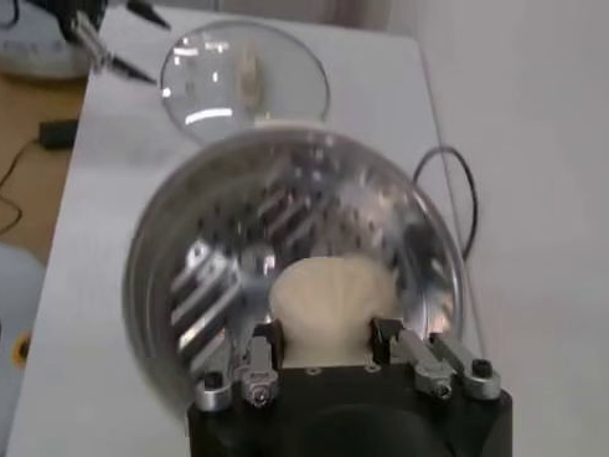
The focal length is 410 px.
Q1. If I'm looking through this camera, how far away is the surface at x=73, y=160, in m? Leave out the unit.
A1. 0.601

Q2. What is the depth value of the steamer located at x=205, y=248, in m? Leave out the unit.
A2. 0.425

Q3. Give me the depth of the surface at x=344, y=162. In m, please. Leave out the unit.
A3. 0.439

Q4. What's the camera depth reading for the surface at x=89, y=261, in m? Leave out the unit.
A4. 0.546

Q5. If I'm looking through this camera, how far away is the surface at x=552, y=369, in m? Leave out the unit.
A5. 0.460

